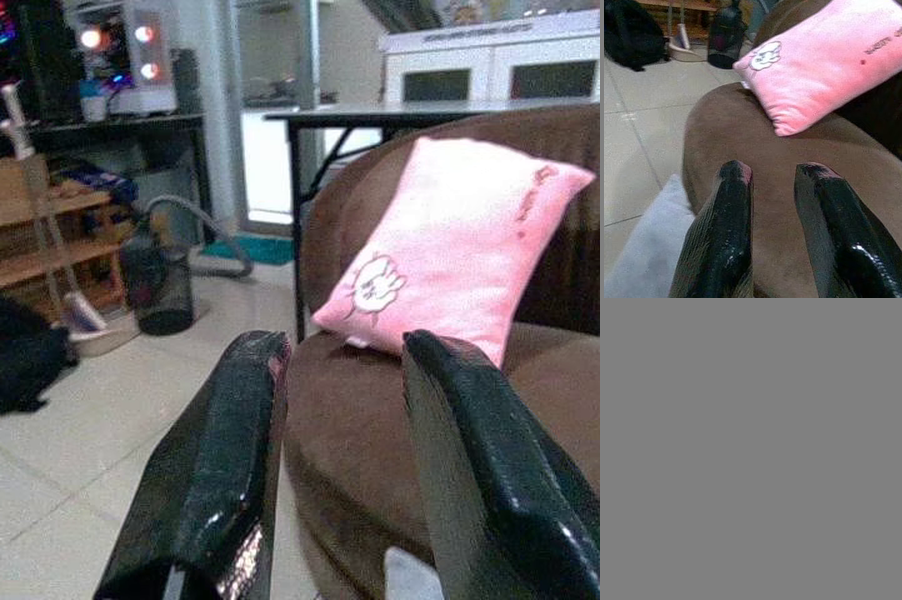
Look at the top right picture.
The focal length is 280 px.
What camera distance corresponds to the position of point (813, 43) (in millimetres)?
585

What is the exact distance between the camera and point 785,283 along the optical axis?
14.94 inches

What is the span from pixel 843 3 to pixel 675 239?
60.9 centimetres

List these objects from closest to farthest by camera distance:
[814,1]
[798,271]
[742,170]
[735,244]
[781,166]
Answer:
[735,244] → [742,170] → [798,271] → [781,166] → [814,1]

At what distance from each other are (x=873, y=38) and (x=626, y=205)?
79.3cm

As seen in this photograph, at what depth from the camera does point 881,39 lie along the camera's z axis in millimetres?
554

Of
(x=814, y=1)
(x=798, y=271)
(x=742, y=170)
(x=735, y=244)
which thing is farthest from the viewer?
(x=814, y=1)

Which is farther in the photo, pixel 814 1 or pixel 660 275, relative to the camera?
pixel 814 1

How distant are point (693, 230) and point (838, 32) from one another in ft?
1.984

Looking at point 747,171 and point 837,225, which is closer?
point 837,225

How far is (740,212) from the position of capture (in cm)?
6.6

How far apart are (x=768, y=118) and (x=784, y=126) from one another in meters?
0.061

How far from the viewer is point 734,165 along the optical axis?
0.090 metres

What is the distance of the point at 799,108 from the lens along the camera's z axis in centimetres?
56.3

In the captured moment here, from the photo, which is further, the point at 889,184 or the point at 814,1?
the point at 814,1

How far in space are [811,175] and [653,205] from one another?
1.507 ft

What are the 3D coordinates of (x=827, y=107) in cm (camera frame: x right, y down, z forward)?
(15.6, -8.7, 57.9)

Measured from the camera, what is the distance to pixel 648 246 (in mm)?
439

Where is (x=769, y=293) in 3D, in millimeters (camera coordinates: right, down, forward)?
(23, 200, 378)

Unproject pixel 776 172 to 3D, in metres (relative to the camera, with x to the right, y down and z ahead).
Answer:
(0.042, 0.043, 0.498)

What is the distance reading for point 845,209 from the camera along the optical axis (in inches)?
2.63

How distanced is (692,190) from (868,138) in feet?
1.532

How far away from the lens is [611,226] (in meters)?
0.774
